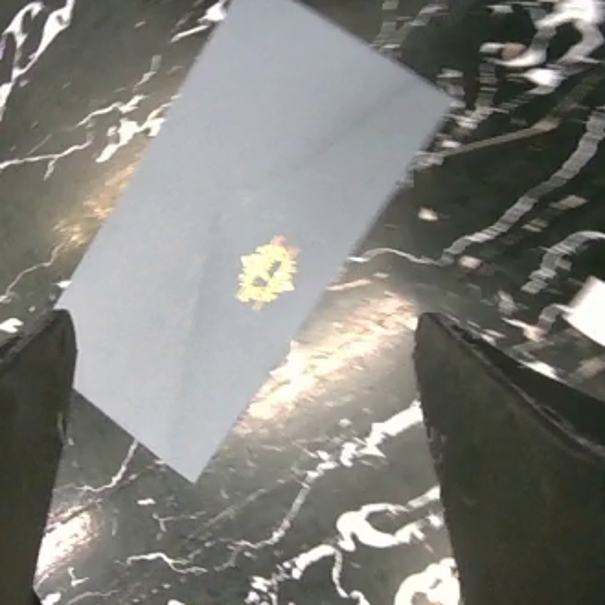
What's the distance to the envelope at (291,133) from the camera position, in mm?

Maybe 327 millimeters.

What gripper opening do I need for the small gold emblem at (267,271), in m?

The small gold emblem at (267,271): about 0.024 meters.

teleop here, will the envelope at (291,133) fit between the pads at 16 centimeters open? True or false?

true

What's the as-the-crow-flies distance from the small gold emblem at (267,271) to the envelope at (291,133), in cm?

Straight line: 6.4 centimeters.

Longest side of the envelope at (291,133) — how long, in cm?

Probably 22.0 centimeters.

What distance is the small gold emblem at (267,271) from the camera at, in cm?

The depth is 33.6 centimeters.

